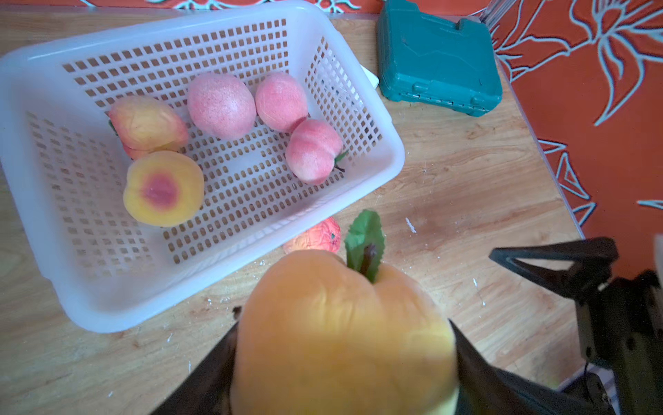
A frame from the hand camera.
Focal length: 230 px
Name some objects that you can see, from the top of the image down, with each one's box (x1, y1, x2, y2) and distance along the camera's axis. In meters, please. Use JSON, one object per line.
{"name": "teal plastic case", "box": [377, 0, 502, 117], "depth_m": 0.422}
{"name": "white plastic basket", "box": [0, 1, 404, 332], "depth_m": 0.221}
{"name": "pink peach", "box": [256, 72, 308, 133], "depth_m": 0.309}
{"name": "pink peach", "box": [188, 73, 257, 140], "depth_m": 0.281}
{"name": "pink peach", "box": [285, 119, 343, 185], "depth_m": 0.295}
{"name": "halved yellow peach", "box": [123, 151, 204, 227], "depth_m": 0.240}

